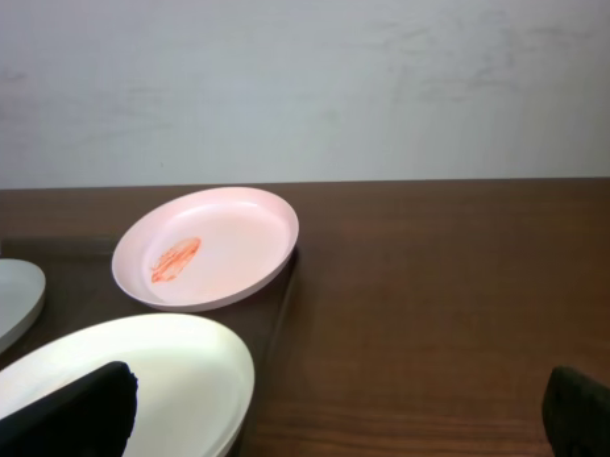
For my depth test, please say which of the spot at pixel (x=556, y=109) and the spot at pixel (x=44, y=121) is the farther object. The spot at pixel (x=44, y=121) is deeper.
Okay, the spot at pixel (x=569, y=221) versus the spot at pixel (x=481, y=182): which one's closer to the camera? The spot at pixel (x=569, y=221) is in front.
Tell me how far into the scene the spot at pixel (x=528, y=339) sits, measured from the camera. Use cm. Its depth is about 32.0 centimetres.
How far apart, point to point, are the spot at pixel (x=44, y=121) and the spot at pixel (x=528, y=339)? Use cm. They're about 70.6 centimetres apart.
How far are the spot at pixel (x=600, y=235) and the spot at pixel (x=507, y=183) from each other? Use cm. Roughly 15.5 centimetres in a straight line.
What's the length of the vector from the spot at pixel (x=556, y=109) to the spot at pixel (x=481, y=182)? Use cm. Roughly 13.0 centimetres in a straight line.
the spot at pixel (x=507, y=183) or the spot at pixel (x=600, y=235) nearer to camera The nearer one is the spot at pixel (x=600, y=235).
